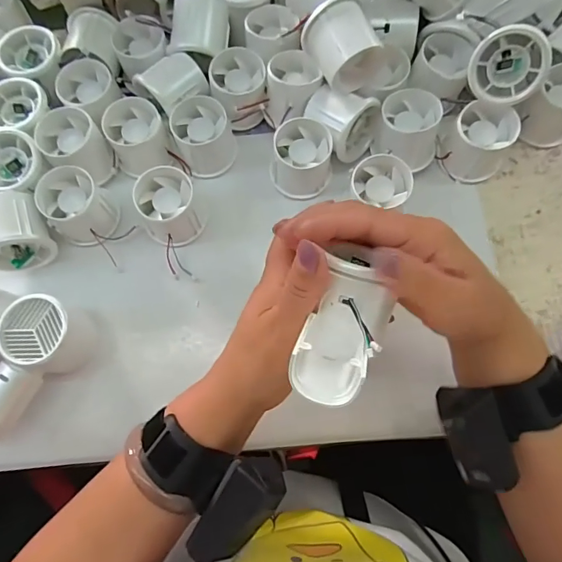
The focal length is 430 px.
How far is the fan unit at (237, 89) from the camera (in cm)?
40.9
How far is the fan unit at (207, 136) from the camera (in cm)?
39.7
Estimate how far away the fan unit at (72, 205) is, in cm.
38.0
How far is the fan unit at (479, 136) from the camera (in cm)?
38.4
